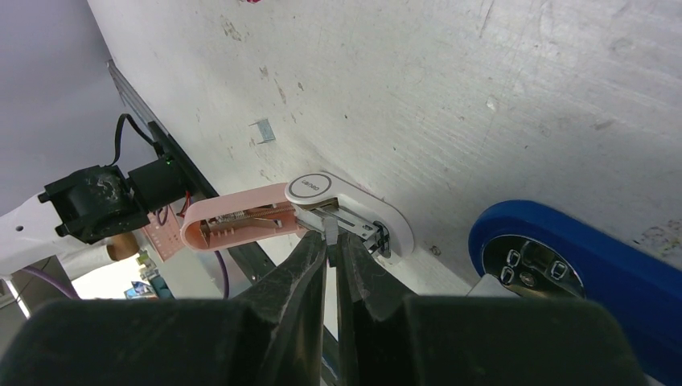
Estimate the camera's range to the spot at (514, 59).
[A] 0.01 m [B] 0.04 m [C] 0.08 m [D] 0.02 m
[C]
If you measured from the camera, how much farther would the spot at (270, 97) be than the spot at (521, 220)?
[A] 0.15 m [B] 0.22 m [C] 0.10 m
[C]
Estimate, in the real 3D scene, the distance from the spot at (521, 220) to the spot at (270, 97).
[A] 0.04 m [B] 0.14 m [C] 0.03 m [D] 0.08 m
[B]
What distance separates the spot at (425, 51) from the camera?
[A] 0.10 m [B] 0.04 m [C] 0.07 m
[A]
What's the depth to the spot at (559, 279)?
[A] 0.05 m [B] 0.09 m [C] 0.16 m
[B]
